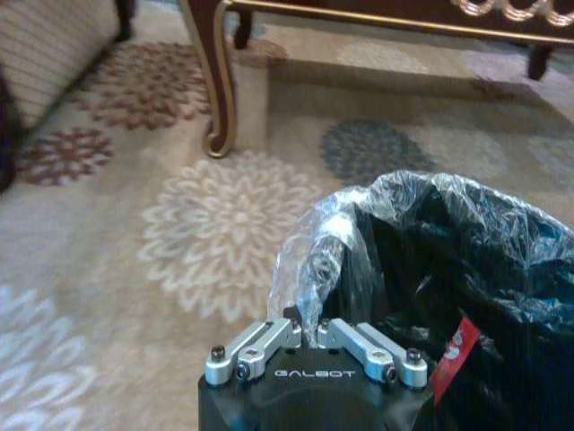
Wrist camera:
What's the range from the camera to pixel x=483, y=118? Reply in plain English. From where the picture was taken, pixel x=483, y=118 is about 114.6 centimetres away.
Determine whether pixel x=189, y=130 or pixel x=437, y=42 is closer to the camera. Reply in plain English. In the comparison between pixel x=189, y=130 and pixel x=437, y=42, the closer to the camera is pixel x=189, y=130.
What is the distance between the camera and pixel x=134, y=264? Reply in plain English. Pixel x=134, y=264 appears at a camera distance of 58.7 centimetres.
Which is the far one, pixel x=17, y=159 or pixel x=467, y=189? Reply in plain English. For pixel x=17, y=159 versus pixel x=467, y=189, the deeper object is pixel x=17, y=159.
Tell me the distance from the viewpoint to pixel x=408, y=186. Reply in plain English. The camera sees pixel x=408, y=186 at a depth of 23.1 centimetres.
